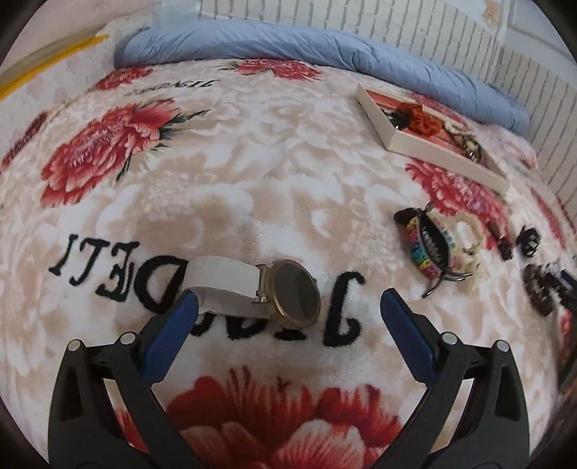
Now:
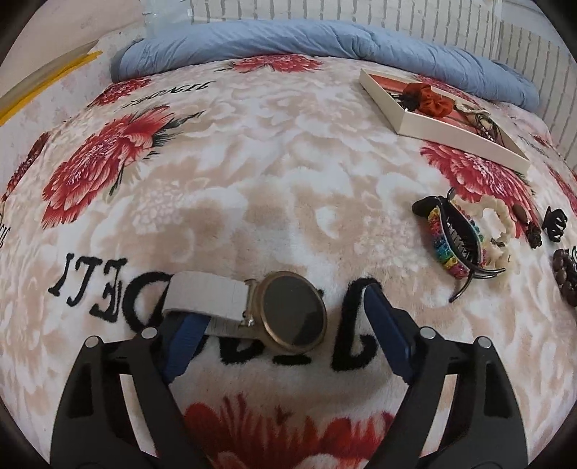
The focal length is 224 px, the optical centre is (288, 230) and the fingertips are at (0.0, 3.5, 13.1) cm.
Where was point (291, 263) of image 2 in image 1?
[290, 254]
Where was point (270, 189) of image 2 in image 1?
[272, 190]
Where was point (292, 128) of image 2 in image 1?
[293, 136]
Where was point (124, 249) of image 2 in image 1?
[137, 233]
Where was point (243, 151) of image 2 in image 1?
[248, 153]
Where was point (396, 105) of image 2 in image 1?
[388, 123]
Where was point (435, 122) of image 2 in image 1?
[422, 142]
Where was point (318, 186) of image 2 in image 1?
[314, 192]
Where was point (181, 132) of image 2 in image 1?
[188, 128]
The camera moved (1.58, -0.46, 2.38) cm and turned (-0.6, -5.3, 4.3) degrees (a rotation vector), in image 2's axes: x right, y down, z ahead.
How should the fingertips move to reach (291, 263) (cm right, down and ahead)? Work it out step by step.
Same point in image 1: (290, 254)
Lens distortion: small
Corrected for the turn = (290, 254) rotated by (0.6, 5.3, -4.3) degrees = (312, 251)
Disparity in x = 312 − 291 = 21 px
Pixels from centre = 312 − 288 = 24 px
Depth = (focal length × move right − pixels from centre × move ahead) ÷ disparity = (224 × 1.58 − 24 × 2.38) ÷ 21 = (353.92 − 57.12) ÷ 21 = 296.8 ÷ 21 = 14.1 cm
Right of the camera = (x − centre x) × depth ÷ focal length = (291 − 288) × 14.1 ÷ 224 = 0.2 cm
Down from the camera = (y − centre y) × depth ÷ focal length = (263 − 230) × 14.1 ÷ 224 = 2.1 cm
From the fingertips = (right, down, depth) − fingertips = (0.2, 2.1, 14.1) − (0.0, 3.5, 13.1) = (0.2, -1.4, 1.0) cm
Between the fingers? maybe
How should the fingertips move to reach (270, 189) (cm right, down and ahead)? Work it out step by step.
Same point in image 1: (272, 190)
Lens distortion: small
Corrected for the turn = (272, 190) rotated by (0.6, 5.3, -4.3) degrees = (290, 188)
Disparity in x = 290 − 270 = 20 px
Pixels from centre = 290 − 288 = 2 px
Depth = (focal length × move right − pixels from centre × move ahead) ÷ disparity = (224 × 1.58 − 2 × 2.38) ÷ 20 = (353.92 − 4.76) ÷ 20 = 349.16 ÷ 20 = 17.5 cm
Right of the camera = (x − centre x) × depth ÷ focal length = (270 − 288) × 17.5 ÷ 224 = -1.4 cm
Down from the camera = (y − centre y) × depth ÷ focal length = (189 − 230) × 17.5 ÷ 224 = -3.2 cm
From the fingertips = (right, down, depth) − fingertips = (-1.4, -3.2, 17.5) − (0.0, 3.5, 13.1) = (-1.4, -6.7, 4.4) cm
Between the fingers? no
